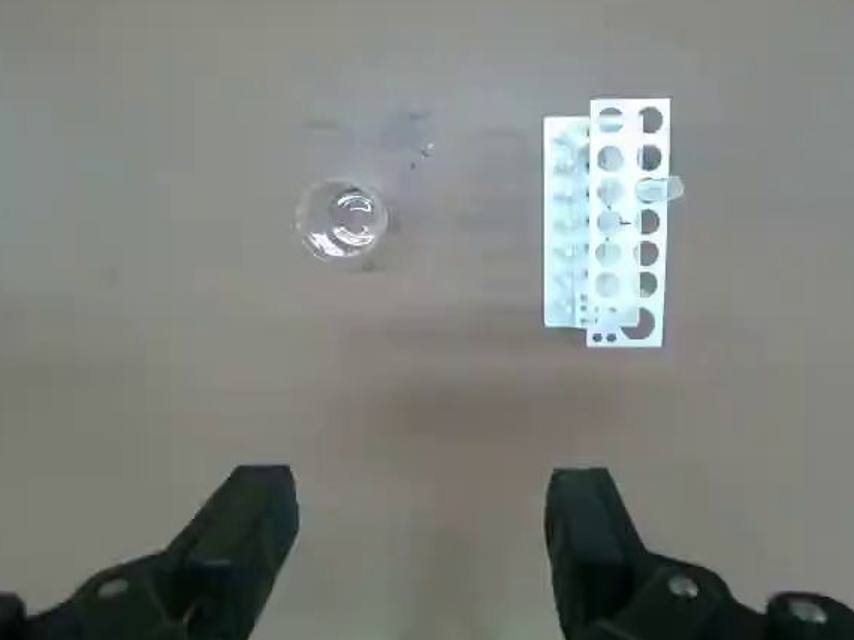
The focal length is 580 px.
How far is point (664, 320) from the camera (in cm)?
62.4
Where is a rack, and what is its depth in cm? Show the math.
Pixel: (610, 220)
Endpoints: (607, 99), (607, 346)
Apparent span = 346 - 99 = 247 px
True span ~ 22.0 cm
Distance = focal length * true span / apparent span = 580 * 22.0 / 247 = 51.7 cm
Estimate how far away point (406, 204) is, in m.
0.610
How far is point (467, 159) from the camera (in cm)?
60.2
